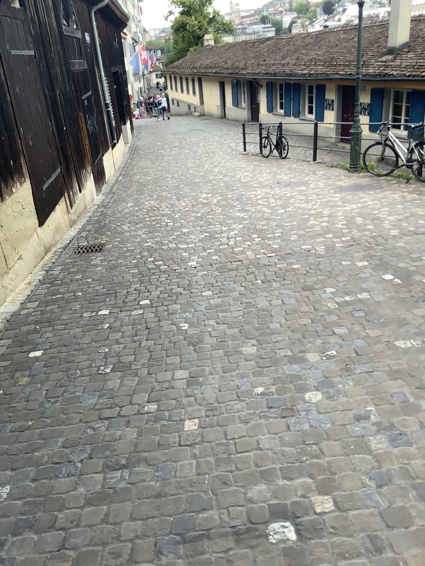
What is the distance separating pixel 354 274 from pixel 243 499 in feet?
8.53

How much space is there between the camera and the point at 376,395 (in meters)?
2.38

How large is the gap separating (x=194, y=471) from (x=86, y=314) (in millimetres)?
2182

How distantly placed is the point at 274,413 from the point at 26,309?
2.72 metres

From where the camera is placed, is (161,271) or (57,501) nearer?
(57,501)

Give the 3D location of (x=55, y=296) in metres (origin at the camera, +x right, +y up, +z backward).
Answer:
(-1.46, -0.18, -4.40)

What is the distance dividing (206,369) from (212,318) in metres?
0.74

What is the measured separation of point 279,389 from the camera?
2559 millimetres

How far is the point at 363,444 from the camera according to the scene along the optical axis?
2.06 m

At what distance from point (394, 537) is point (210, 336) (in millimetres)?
1870

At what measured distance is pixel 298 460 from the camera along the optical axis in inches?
79.4

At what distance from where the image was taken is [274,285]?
4027 mm

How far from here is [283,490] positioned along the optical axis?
1870 millimetres

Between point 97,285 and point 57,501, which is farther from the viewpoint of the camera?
point 97,285

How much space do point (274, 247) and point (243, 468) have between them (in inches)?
125

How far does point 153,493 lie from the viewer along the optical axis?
195 cm

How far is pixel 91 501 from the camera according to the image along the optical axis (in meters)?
1.94

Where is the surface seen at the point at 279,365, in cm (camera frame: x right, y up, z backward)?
(40, -53, -281)

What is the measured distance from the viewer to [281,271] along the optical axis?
4297mm

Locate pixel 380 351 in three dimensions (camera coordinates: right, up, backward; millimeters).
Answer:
(1007, -445, -2795)
